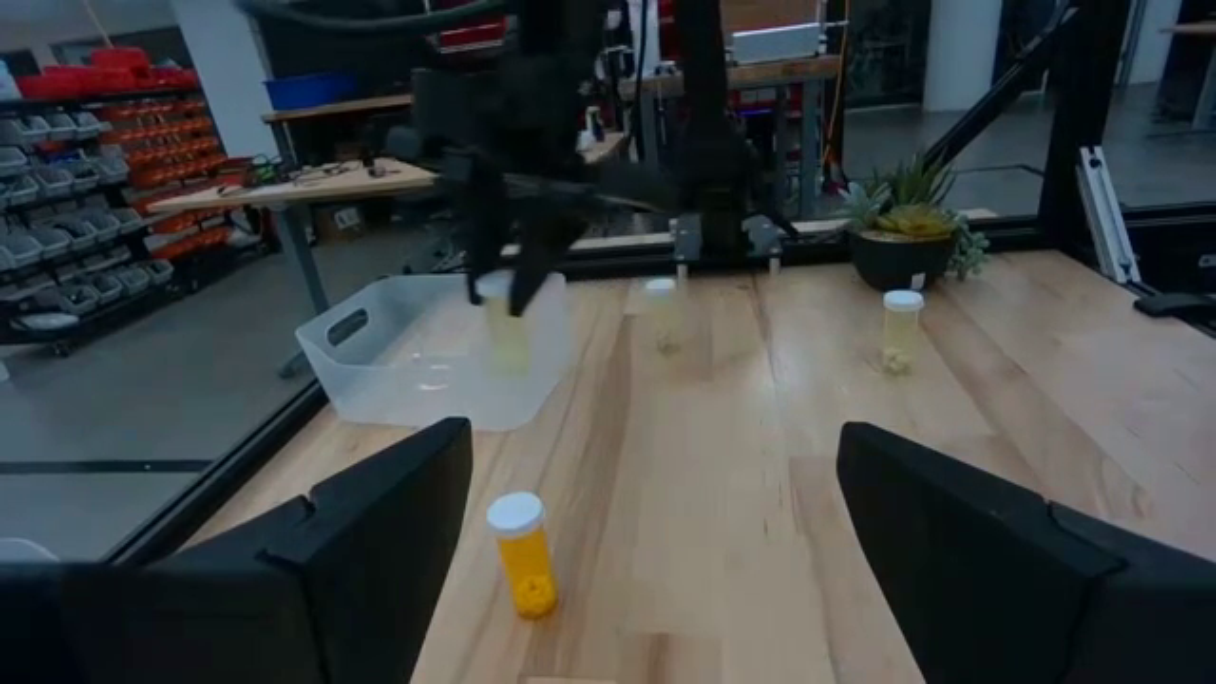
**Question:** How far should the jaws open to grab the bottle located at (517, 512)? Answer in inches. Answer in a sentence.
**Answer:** The bottle located at (517, 512) is roughly 0.9 in across.

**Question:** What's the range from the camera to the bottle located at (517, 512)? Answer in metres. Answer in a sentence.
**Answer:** The bottle located at (517, 512) sits 0.286 m from the camera.

